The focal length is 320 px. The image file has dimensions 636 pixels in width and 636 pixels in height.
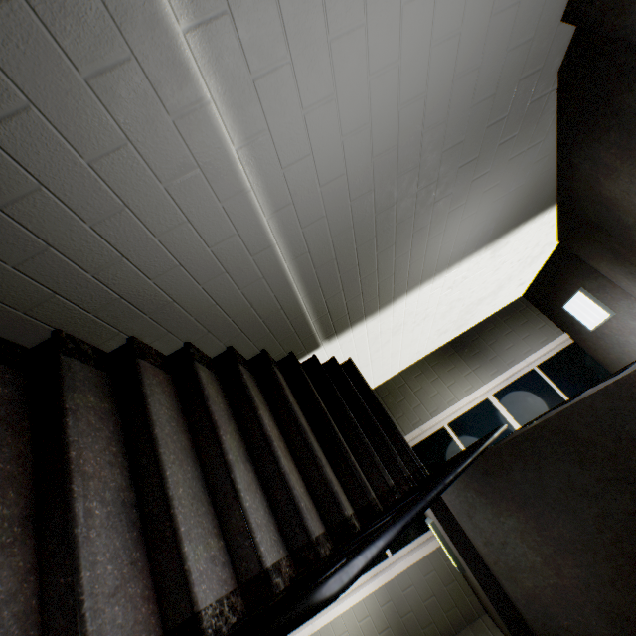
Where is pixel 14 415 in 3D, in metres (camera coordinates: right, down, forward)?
(-1.24, 0.40, 1.30)

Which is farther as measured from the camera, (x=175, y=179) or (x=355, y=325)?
(x=355, y=325)

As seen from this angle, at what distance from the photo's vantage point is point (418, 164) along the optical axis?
1939mm

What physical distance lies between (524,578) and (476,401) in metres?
2.97

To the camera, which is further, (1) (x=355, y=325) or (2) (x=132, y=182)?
(1) (x=355, y=325)

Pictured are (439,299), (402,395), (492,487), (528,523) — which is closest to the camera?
(528,523)

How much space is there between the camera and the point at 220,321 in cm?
212

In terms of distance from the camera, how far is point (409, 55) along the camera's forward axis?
1.41 m

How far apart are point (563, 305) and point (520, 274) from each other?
35.4 inches

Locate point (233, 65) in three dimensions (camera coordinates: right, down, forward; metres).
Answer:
(-0.30, -0.89, 1.12)

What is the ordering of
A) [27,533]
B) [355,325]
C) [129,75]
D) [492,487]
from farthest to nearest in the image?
[355,325]
[492,487]
[27,533]
[129,75]

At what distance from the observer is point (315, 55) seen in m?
1.22

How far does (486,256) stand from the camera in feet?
11.6

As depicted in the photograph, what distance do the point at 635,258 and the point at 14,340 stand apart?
474 cm

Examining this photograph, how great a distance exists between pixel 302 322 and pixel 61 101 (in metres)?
1.93

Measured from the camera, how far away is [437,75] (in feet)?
5.08

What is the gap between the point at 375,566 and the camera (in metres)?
4.38

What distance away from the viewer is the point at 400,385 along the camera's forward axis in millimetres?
5297

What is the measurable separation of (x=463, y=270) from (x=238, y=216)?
2.78m

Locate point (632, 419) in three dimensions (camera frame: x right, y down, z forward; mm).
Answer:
(1633, 529, 1651)

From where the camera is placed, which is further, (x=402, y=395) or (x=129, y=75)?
(x=402, y=395)

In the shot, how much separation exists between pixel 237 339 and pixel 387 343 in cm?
224

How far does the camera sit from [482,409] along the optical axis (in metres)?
5.06
